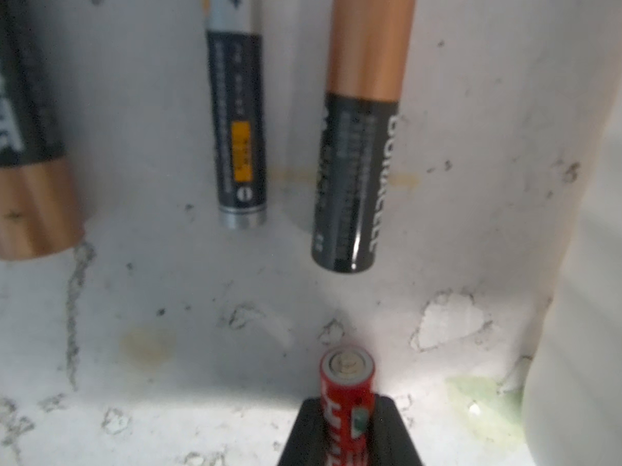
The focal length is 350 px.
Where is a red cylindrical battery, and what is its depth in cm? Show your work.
Position in the image: (345, 365)
Edge pixels: (324, 419), (370, 419)
Size in pixels = 370 − 324 = 46 px
Actual size ≈ 1.1 cm
Distance = focal length × actual size / size in pixels = 350 × 1.1 / 46 = 8.4 cm
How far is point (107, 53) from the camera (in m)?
0.063
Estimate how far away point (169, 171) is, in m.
0.072
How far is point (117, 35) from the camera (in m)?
0.062
